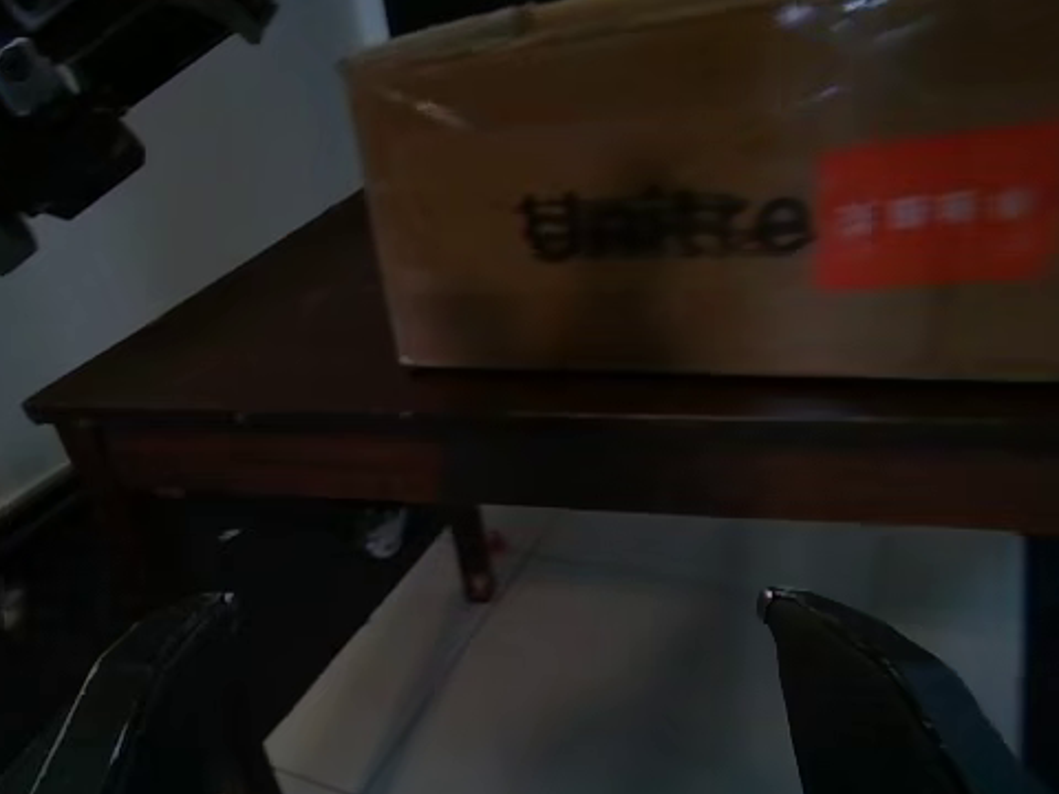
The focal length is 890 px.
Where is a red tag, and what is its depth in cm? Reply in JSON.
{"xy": [921, 212], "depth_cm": 35.6}
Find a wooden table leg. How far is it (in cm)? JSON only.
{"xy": [468, 534], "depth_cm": 118.9}
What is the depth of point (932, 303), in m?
0.38
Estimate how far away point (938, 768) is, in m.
0.07
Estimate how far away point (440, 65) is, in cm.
39.0
